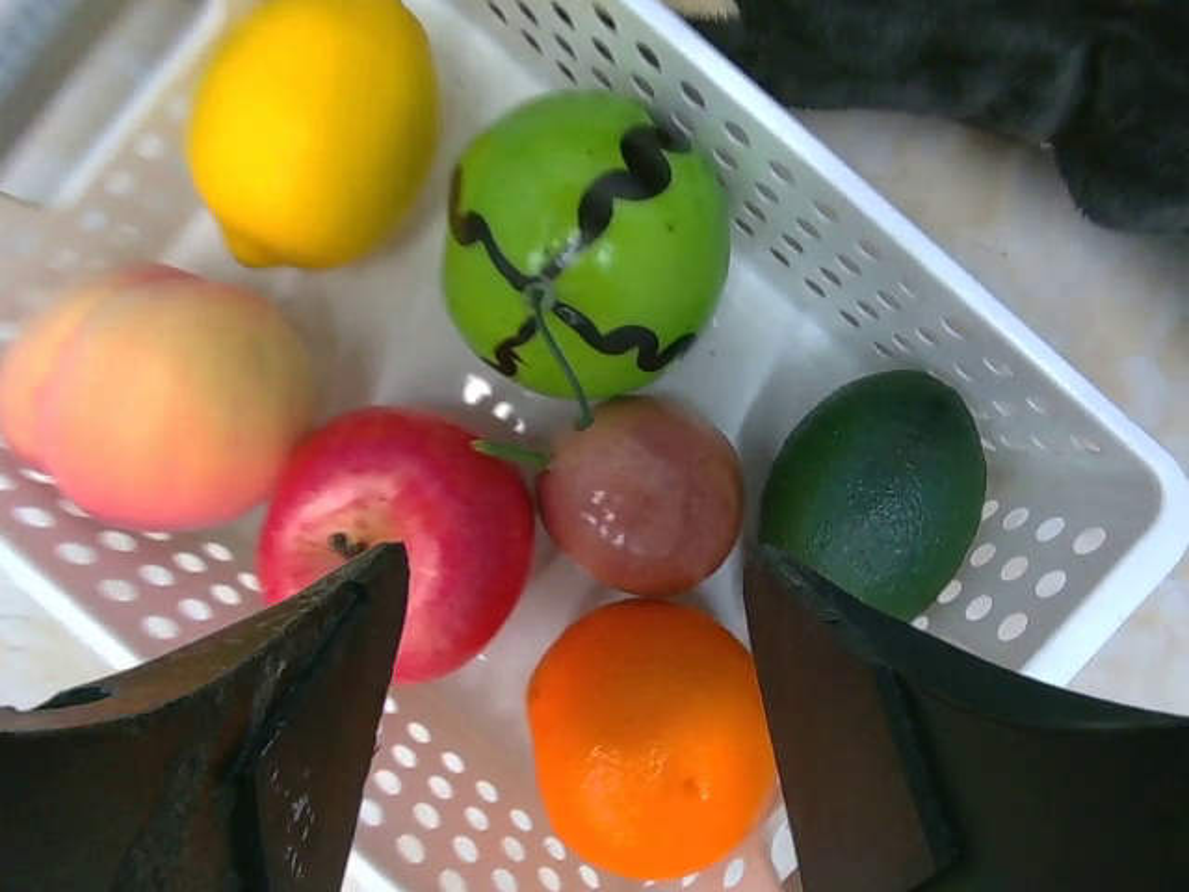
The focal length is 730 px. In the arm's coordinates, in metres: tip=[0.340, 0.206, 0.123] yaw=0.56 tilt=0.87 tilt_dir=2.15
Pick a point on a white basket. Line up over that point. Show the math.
White basket: at (1087, 549)
Where the gripper would land: (582, 523)
Error right in the image ≈ 0.129 m
Error up in the image ≈ -0.004 m
Image right, in the arm's axes = (cos(yaw), sin(yaw)) = (cos(0.56), sin(0.56)) = (0.847, 0.531)
Image up, in the arm's axes = (-sin(yaw), cos(yaw)) = (-0.531, 0.847)
Move = error right * image right + error up * image up = 0.129 * (0.847, 0.531) + (-0.004) * (-0.531, 0.847) = (0.111, 0.065) m
Target = tip + move = (0.340, 0.206) + (0.111, 0.065) = (0.451, 0.271) m
Length of the move = sqrt(0.111^2 + 0.065^2) = 0.129 m
Lined up before moving (within 0.02 m)? 0.129 >= 0.02, so no
